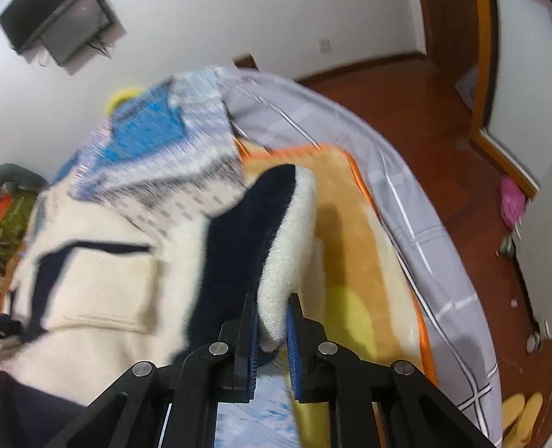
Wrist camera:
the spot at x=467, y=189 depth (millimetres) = 714
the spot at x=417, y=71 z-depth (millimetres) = 1280
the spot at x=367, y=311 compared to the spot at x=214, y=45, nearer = spot at x=367, y=311
